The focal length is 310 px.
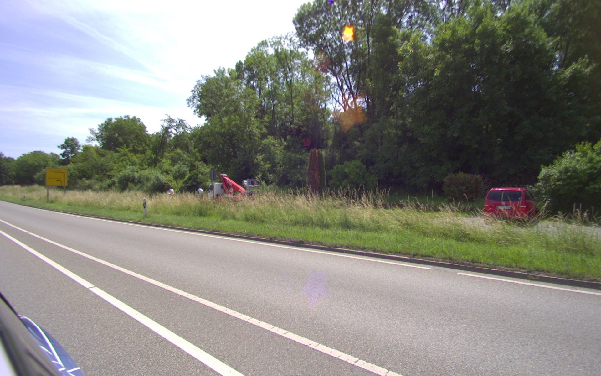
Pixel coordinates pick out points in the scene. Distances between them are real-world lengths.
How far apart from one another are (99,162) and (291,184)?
4522cm

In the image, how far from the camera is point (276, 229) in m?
9.87

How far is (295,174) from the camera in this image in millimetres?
35828

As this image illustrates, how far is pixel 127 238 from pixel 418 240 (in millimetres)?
8952

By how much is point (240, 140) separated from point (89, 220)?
26.3 metres

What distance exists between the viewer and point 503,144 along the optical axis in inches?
984

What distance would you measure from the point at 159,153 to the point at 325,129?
114ft

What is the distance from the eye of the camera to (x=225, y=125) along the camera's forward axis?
3811 cm

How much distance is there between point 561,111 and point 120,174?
2294 inches

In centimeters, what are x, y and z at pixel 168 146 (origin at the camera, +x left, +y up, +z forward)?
(2676, 826, 6546)

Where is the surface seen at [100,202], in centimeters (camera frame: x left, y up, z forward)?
(1585, -122, 2537)

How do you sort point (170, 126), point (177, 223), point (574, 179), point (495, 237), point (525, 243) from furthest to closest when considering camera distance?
point (170, 126) → point (574, 179) → point (177, 223) → point (495, 237) → point (525, 243)

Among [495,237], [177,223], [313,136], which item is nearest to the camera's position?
[495,237]

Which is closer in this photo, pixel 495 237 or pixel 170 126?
pixel 495 237

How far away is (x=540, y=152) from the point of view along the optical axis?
22181 millimetres

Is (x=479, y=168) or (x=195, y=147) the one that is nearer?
(x=479, y=168)

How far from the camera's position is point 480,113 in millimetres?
24704

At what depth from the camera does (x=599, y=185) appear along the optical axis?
14.0 metres

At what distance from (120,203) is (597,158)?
27477mm

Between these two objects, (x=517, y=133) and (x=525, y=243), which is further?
(x=517, y=133)

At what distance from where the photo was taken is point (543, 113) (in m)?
24.8

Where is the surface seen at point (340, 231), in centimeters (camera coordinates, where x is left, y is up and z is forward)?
(-134, -129, 938)

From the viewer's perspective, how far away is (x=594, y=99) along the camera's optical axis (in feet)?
89.5
